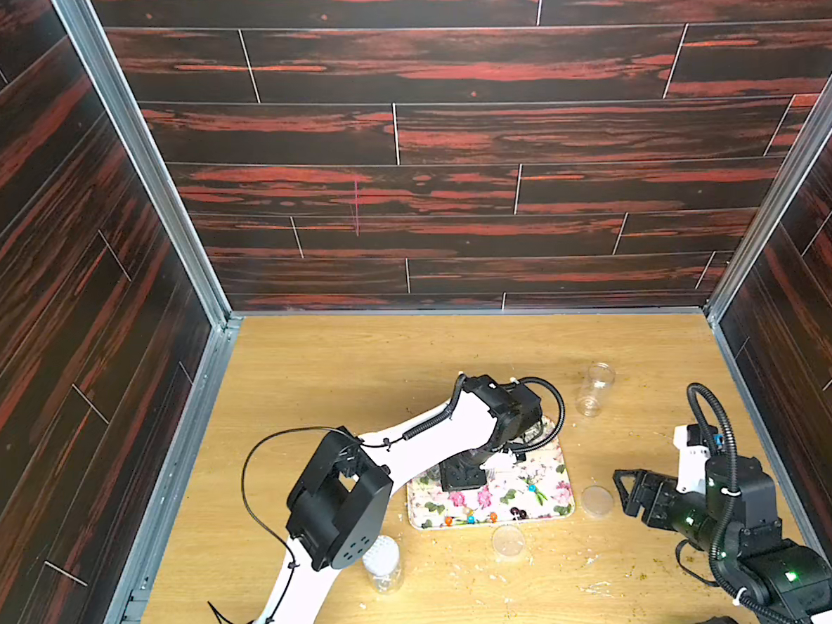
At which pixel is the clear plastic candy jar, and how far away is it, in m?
(598, 377), 0.998 m
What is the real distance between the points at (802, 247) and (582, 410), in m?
0.501
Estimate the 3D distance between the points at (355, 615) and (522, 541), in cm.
29.7
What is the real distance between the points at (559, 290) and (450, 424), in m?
0.700
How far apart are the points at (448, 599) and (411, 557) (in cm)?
9.1
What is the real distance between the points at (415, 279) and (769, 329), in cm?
74.9
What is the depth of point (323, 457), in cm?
54.3
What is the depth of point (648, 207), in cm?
102.2
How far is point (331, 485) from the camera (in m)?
0.563
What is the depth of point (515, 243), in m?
1.082
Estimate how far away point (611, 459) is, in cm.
97.0
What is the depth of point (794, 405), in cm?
98.0
